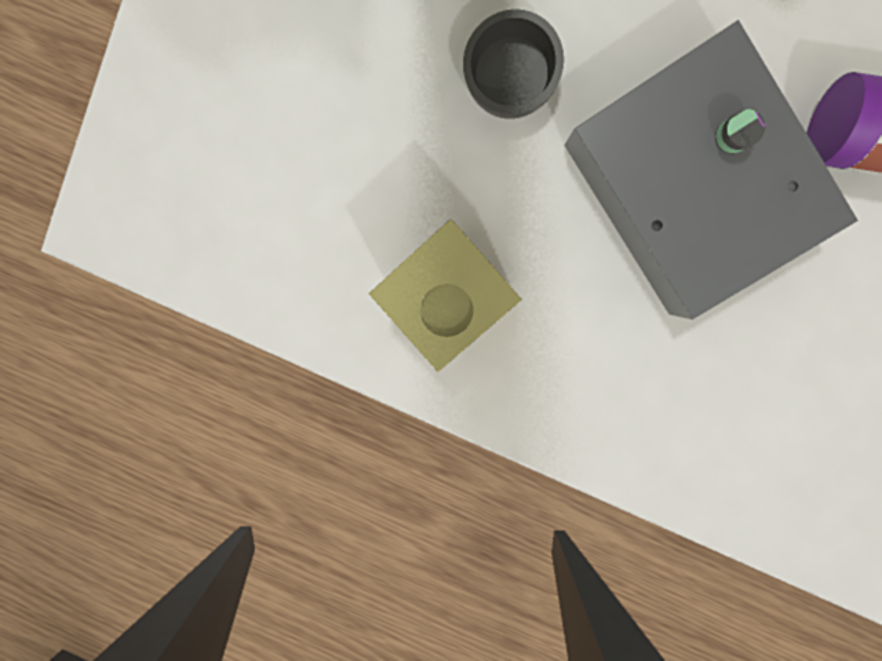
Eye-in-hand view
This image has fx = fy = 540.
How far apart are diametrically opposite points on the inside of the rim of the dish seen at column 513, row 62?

5.0 cm

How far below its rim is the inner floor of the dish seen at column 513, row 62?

2.0 cm

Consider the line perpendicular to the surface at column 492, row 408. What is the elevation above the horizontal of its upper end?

90°

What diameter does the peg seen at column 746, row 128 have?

1.9 cm

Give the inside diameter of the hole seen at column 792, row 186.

0.6 cm

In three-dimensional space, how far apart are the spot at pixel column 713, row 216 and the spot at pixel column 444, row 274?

15.7 cm

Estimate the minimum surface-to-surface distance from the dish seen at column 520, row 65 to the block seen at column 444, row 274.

7.1 cm

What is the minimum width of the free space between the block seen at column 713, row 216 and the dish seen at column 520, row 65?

2.5 cm

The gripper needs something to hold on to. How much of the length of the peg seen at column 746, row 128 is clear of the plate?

1.6 cm

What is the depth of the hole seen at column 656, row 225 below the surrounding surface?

0.6 cm

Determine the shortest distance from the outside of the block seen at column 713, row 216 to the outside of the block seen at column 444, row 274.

7.7 cm

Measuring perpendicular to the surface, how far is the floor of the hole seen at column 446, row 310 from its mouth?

0.5 cm

